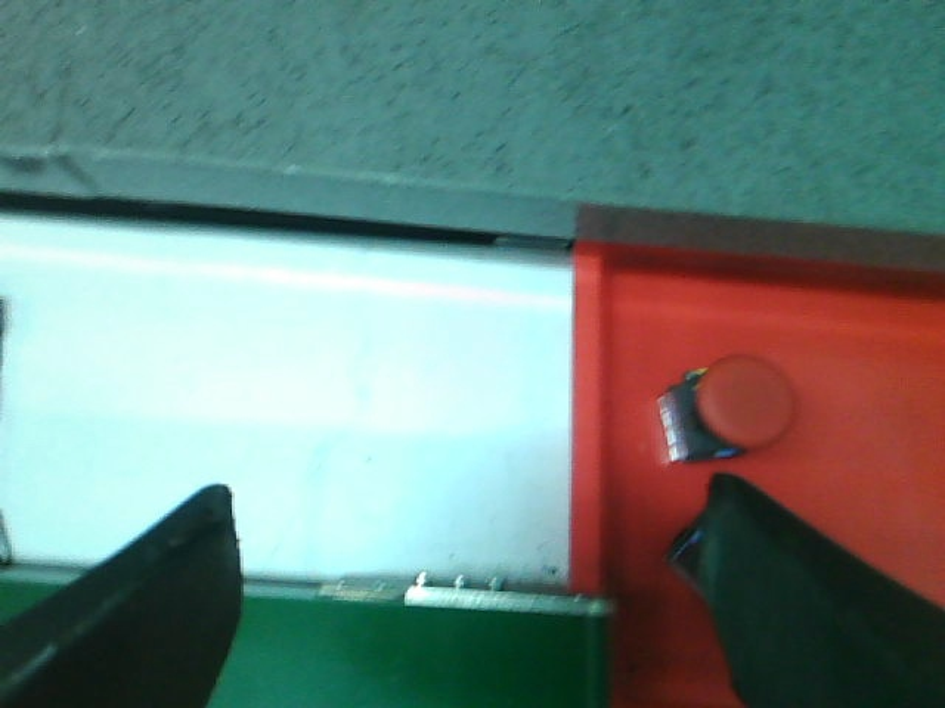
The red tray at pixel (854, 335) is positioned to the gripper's right.
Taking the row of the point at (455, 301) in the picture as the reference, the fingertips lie below it.
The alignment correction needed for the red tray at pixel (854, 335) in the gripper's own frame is 0.194 metres right and 0.061 metres down.
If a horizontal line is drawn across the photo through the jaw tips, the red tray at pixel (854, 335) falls above it.
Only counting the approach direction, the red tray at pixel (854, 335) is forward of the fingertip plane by 0.257 metres.
